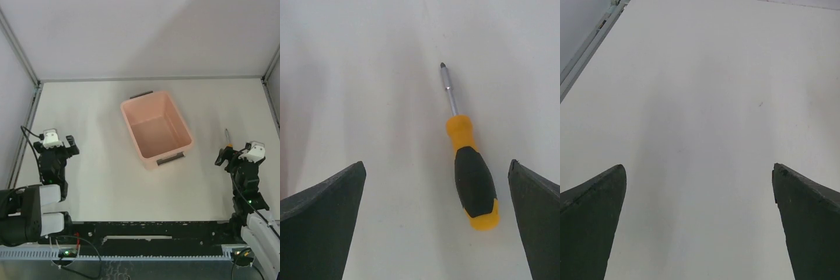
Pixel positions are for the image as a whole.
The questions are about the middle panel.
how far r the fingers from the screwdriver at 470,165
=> around 0.058 m
